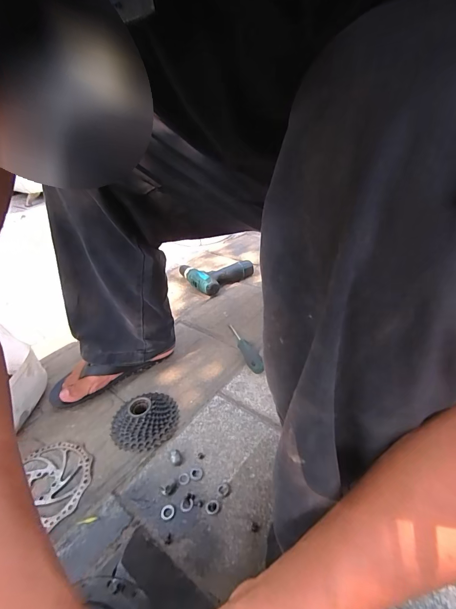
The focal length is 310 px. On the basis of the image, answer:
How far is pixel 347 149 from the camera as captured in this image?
0.13 metres

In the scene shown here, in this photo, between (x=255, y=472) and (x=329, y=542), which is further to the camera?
(x=255, y=472)

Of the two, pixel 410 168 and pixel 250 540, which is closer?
pixel 410 168

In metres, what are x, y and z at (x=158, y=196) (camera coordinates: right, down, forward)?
(-0.108, -0.168, 0.480)

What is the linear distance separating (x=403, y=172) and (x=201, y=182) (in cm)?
36.7

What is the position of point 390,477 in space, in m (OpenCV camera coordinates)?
(0.107, 0.113, 0.202)

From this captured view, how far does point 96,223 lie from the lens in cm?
49.8

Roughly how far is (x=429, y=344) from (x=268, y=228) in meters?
0.11

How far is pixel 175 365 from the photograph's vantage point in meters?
0.69

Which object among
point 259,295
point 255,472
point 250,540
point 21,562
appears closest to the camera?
point 21,562

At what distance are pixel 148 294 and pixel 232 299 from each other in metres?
0.36

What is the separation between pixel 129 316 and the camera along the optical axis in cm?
59.7

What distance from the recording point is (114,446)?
535mm

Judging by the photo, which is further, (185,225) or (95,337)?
(95,337)

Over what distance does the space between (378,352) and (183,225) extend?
0.42 m

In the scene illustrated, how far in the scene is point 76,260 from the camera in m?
0.54

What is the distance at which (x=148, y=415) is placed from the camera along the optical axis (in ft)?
1.79

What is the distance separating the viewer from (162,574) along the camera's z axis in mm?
381

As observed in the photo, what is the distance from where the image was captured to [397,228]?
0.404ft

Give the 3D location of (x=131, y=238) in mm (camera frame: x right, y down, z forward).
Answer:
(-155, -106, 496)

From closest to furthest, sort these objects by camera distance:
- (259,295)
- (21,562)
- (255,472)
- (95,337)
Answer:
1. (21,562)
2. (255,472)
3. (95,337)
4. (259,295)

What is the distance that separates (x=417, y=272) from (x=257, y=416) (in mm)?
491

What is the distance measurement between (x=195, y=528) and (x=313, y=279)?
1.353 ft
